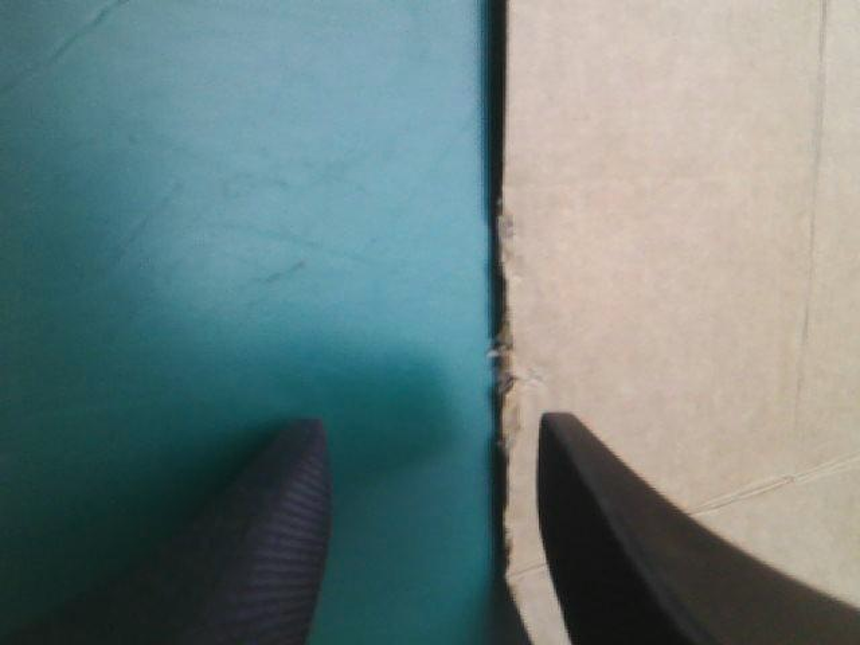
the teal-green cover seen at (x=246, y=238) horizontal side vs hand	Left.
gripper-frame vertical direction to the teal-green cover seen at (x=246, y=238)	Up.
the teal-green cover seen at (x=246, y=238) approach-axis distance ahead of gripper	0.8cm.
